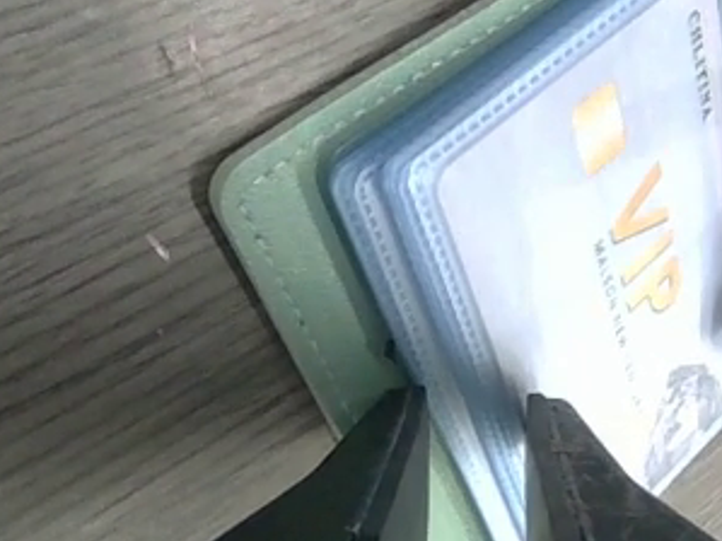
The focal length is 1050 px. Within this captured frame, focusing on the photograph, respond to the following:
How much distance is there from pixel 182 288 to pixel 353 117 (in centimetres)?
2.9

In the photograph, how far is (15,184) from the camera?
11.2 centimetres

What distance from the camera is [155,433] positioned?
0.436ft

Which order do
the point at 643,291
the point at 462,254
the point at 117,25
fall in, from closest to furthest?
the point at 117,25, the point at 462,254, the point at 643,291

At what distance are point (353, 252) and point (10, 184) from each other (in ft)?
0.137

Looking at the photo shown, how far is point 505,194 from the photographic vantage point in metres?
0.134

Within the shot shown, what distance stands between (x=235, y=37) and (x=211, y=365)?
0.134 feet

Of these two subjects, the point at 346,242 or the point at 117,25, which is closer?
the point at 117,25

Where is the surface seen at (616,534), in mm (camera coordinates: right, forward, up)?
(22, 88, -23)

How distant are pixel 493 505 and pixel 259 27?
8.2 cm

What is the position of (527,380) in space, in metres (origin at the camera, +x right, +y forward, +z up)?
(0.024, 0.150, -0.016)

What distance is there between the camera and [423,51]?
0.429 feet

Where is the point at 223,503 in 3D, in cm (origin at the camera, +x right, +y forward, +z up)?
(-1.8, 14.3, -3.1)

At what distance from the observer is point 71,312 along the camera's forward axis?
0.397 ft

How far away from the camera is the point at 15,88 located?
4.27 inches

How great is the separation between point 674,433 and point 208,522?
0.278ft

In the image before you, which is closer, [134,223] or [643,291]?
[134,223]

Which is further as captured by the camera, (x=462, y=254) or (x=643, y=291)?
(x=643, y=291)

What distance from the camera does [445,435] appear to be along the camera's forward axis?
149mm

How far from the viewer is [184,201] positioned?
123mm

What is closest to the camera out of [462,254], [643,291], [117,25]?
[117,25]

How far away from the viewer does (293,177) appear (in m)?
0.127
